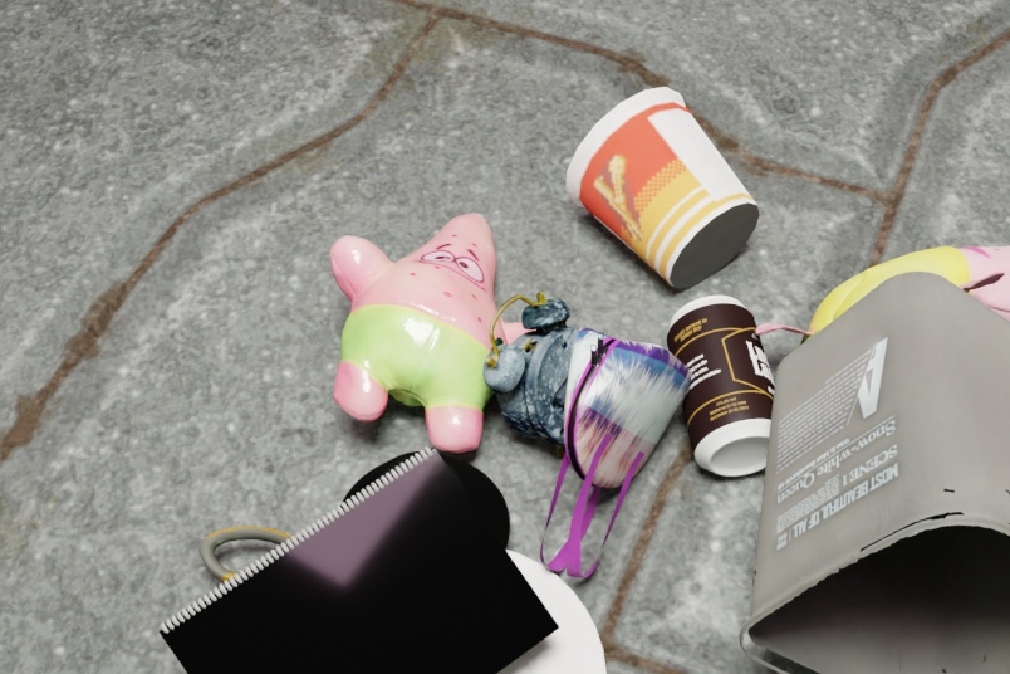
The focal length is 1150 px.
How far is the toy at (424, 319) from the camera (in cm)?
90.6
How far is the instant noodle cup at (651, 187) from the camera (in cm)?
95.6
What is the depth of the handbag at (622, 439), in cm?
81.8
